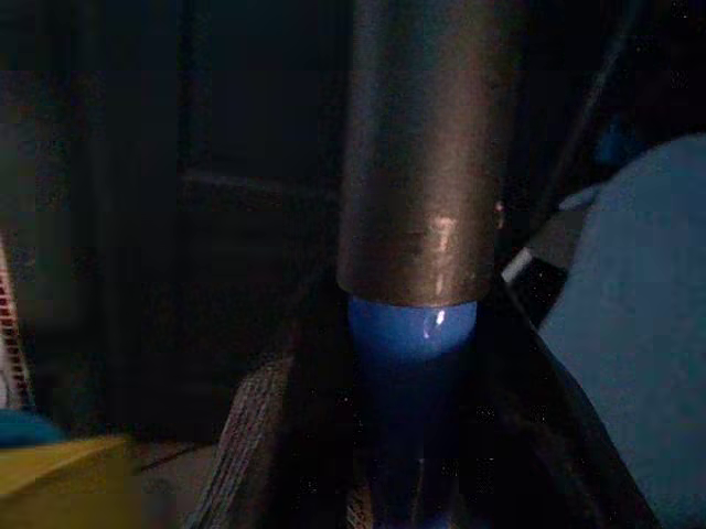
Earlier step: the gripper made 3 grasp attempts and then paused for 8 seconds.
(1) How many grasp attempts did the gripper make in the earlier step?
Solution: The gripper made 3 grasp attempts.
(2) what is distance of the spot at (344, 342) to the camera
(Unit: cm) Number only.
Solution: 6.6
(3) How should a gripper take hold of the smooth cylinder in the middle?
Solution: Grip it firmly around its sides.
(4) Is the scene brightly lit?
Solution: No, it is quite dark.
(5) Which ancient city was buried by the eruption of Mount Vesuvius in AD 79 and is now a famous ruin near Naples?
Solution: The city was Pompeii.
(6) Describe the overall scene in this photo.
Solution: The scene is dimly lit, with a metallic-looking grey-brown cylinder coming down from the top and a glossy blue object just below it. Dark shapes flank the blue part, with a yellow object at the lower left and a large pale blue rounded shape on the right. Most of the background is lost in shadow.
